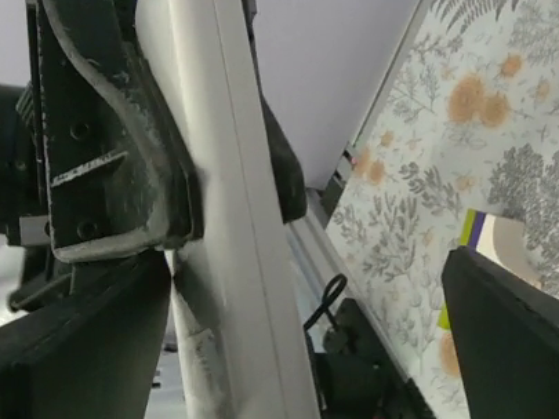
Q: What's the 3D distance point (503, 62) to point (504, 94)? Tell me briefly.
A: It's about 2.9 cm.
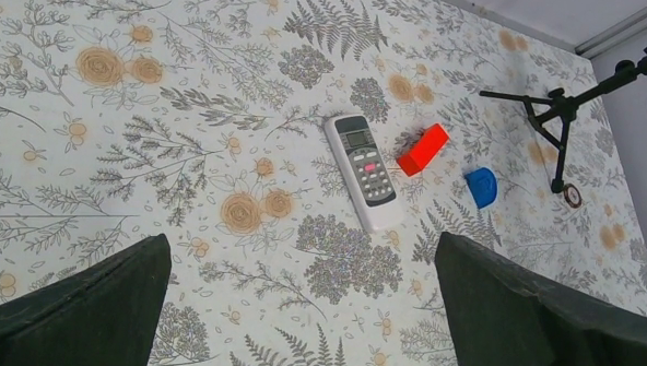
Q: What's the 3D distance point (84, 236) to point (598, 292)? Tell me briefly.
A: It's about 68.5 cm.
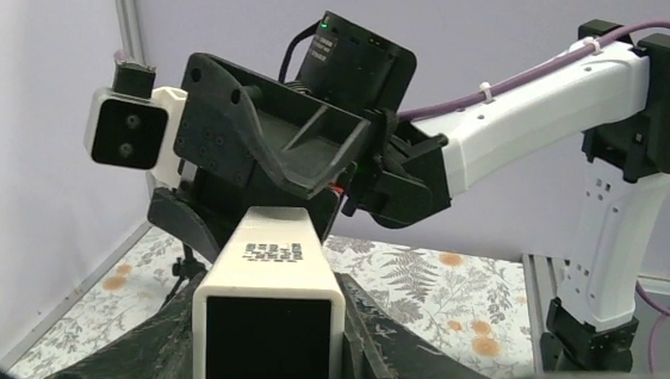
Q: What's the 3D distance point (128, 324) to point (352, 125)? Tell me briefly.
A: It's about 64.7 cm.
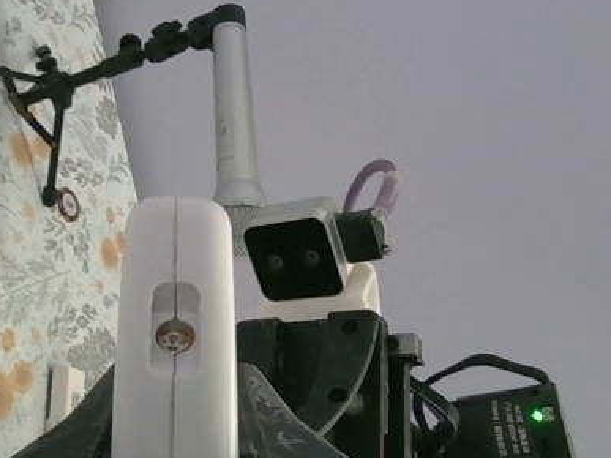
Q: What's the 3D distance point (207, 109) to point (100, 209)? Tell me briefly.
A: It's about 21.2 cm.
